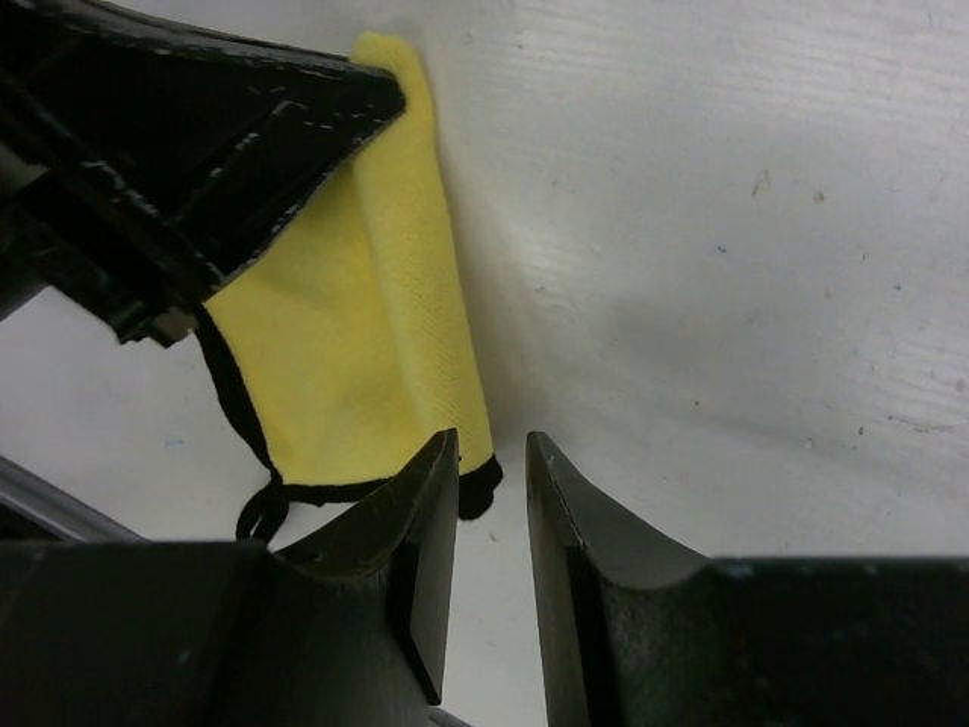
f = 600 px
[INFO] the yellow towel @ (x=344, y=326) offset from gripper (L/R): Left: 5.4 cm
